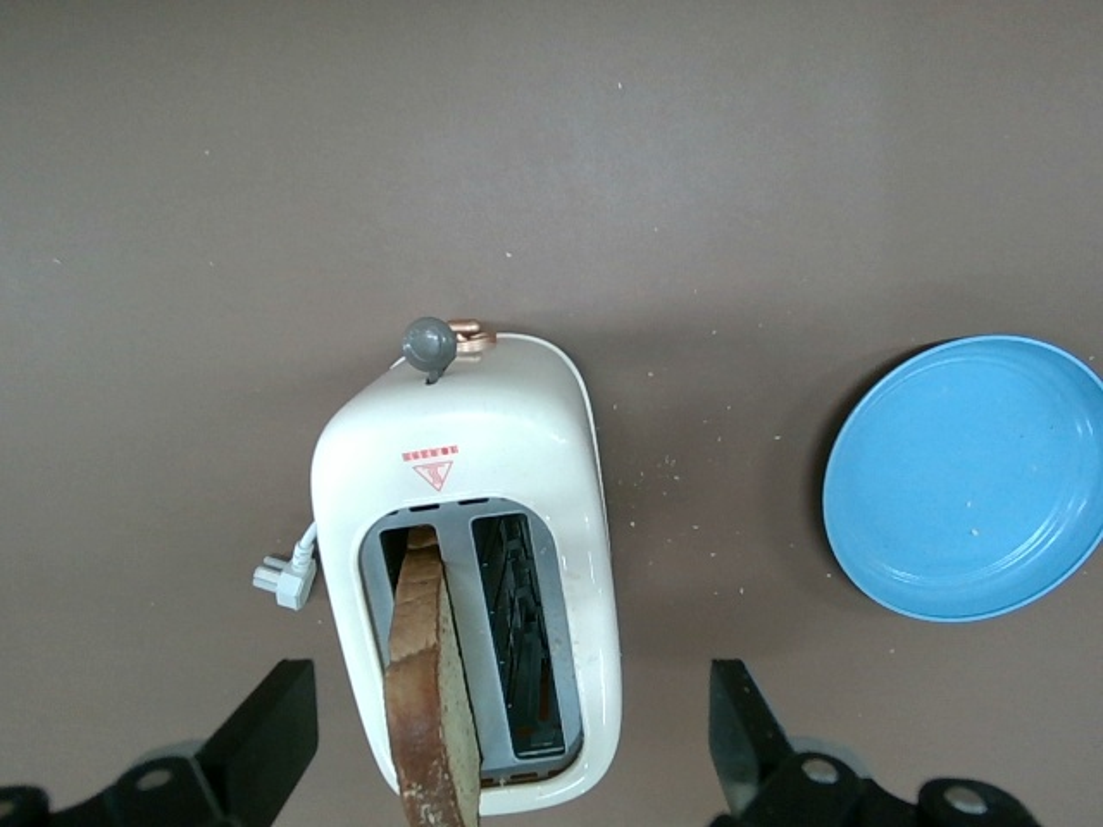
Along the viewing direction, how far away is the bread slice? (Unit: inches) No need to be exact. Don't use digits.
nine inches
